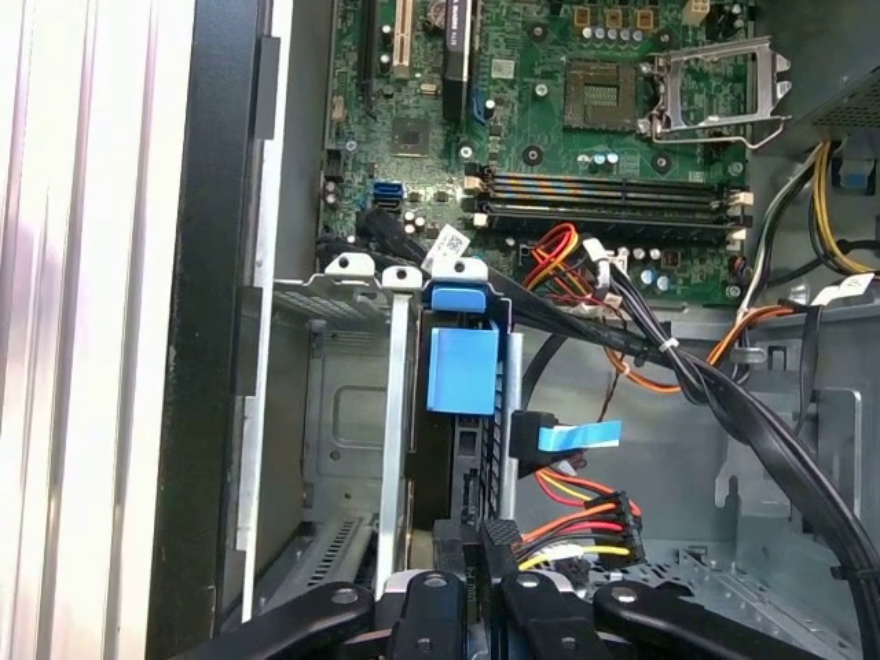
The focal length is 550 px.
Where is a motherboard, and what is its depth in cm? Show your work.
Location: (497, 120)
Endpoints: (328, 148), (747, 153)
Apparent size = √((747 - 328)² + (153 - 148)²) = 419 px
Physical size ≈ 24.3 cm
Distance from the camera = focal length · physical size / apparent size = 550 · 24.3 / 419 = 31.9 cm
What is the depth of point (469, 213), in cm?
31.1
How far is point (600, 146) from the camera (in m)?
0.316
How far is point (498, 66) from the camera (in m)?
0.318
